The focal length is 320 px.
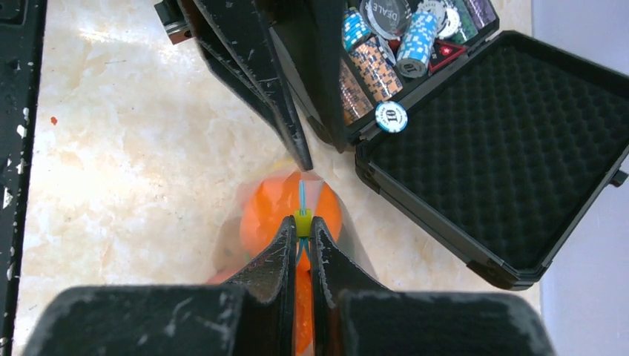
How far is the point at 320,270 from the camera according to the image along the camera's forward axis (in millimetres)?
87

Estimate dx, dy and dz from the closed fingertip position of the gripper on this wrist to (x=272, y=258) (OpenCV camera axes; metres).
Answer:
(-0.009, 0.003, -0.053)

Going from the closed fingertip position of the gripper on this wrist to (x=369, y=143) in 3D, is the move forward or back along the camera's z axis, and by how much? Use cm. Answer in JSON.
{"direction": "forward", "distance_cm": 21.6}

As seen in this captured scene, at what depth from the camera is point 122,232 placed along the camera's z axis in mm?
316

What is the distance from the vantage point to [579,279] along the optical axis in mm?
516

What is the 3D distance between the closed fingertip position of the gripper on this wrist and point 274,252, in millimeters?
49

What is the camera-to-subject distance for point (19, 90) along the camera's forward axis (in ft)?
0.953

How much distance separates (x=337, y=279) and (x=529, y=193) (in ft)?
1.111

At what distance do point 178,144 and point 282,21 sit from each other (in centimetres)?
25.0

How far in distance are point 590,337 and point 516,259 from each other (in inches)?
14.70

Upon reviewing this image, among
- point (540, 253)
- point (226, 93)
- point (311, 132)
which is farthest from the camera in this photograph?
point (311, 132)

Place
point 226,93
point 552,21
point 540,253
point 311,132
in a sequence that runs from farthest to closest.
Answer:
point 552,21, point 311,132, point 226,93, point 540,253

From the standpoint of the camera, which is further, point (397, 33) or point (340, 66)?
point (397, 33)

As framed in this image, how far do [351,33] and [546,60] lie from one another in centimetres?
30.2

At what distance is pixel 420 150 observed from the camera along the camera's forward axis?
0.378m

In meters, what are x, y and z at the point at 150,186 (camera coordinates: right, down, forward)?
(-0.168, 0.006, 0.328)

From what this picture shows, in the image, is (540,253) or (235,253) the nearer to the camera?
(540,253)

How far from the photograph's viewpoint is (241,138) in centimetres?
36.7

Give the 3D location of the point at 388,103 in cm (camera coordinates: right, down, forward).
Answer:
(8.7, -9.0, 37.8)

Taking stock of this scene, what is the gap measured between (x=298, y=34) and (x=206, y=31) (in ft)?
0.144

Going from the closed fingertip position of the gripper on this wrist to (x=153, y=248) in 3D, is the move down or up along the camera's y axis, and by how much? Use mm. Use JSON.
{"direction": "down", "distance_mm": 49}

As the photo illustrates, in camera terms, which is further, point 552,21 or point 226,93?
point 552,21

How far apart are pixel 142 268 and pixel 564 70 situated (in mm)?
583

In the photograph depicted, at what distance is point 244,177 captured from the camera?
1.199ft

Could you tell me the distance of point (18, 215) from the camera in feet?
0.934

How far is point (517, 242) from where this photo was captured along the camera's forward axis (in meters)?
0.303

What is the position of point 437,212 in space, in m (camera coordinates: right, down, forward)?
(0.117, 0.031, 0.305)
